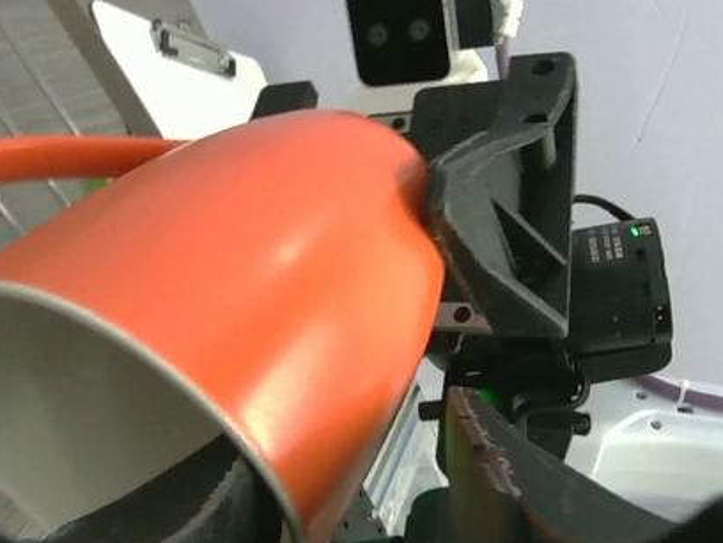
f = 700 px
From where the picture was taken, pixel (273, 272) is about 0.11 metres away.
As far as I can tell, pixel (454, 424) is 0.12 metres from the camera.
The estimated depth of pixel (220, 330) from the camera is 0.10 metres.
The camera is separated from pixel (461, 410) by 0.12 metres.
